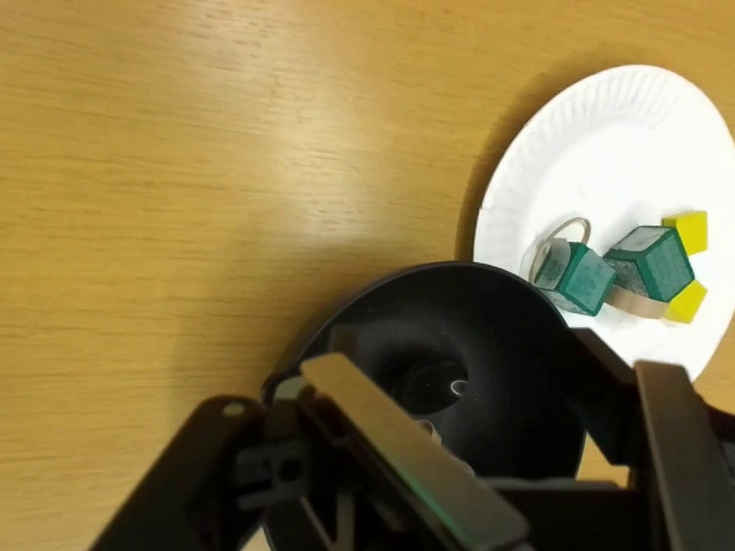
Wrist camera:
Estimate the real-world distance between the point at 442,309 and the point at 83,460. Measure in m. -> ~0.185m
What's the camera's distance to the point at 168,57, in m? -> ~0.242m
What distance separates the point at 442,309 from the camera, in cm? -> ~29.6cm
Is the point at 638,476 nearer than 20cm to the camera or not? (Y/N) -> Y
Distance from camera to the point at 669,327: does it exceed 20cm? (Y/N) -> Y
